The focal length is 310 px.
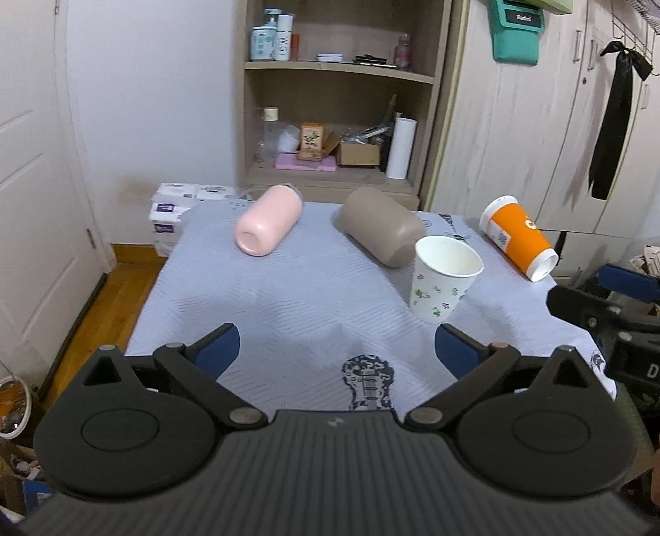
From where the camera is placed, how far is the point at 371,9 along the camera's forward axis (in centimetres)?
72.4

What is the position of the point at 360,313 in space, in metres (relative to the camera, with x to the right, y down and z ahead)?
(0.029, 0.065, 0.335)

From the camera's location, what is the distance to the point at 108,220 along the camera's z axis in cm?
117.8

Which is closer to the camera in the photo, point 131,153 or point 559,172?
point 559,172

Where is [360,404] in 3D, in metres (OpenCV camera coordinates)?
(0.023, 0.131, 0.246)

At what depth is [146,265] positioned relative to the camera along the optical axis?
1.334 metres

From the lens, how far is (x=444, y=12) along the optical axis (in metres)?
0.528

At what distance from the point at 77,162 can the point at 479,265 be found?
4.796 feet

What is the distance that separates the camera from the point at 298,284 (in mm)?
363

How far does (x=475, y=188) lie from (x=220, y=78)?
0.896m

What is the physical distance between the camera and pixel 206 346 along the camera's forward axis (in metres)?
0.110

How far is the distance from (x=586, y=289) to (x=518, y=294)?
104.3 centimetres

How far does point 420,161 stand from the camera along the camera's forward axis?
2.582 feet

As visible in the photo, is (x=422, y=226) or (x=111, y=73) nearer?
(x=422, y=226)

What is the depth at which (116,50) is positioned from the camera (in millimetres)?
738

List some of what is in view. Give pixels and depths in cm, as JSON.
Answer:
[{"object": "pink tumbler", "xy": [268, 221], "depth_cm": 37.5}, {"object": "cloth-covered table", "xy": [289, 297], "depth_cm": 34.3}, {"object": "taupe tumbler", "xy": [382, 231], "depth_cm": 37.7}, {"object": "orange cup", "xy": [518, 237], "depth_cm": 41.7}]

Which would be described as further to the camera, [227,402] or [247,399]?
[247,399]

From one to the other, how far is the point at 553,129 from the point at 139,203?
5.108 ft
